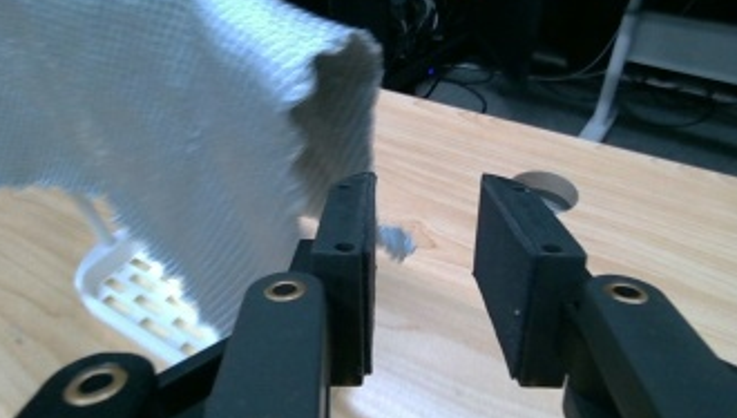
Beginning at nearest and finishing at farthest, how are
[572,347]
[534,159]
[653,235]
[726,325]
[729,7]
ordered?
[572,347]
[726,325]
[653,235]
[534,159]
[729,7]

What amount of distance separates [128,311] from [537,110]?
1.617m

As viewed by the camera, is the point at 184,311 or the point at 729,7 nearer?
the point at 184,311

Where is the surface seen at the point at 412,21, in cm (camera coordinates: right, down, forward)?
(15.6, -66.6, 170.1)

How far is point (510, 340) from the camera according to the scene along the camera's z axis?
0.269ft

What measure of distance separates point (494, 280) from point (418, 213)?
0.248 metres

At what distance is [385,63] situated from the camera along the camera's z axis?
5.245ft

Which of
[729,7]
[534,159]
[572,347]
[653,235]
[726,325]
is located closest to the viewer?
[572,347]

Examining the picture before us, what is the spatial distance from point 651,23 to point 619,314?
5.095 feet

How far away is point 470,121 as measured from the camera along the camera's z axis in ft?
1.403

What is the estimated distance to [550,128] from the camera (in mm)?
1574

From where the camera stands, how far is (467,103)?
1718 mm

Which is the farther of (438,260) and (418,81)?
(418,81)

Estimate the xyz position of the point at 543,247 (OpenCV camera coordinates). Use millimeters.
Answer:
(27, 6, 74)

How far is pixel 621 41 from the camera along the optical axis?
1343 millimetres

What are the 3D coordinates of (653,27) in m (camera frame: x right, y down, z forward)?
(0.797, -0.507, 1.308)

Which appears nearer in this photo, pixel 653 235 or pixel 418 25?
pixel 653 235

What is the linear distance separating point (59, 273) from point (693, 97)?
1.960 m

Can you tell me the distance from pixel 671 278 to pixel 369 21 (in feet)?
4.534

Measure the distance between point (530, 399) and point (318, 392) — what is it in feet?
0.688

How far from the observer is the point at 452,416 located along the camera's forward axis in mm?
226

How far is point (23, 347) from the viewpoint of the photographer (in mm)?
272

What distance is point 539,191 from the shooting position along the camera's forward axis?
13.76 inches
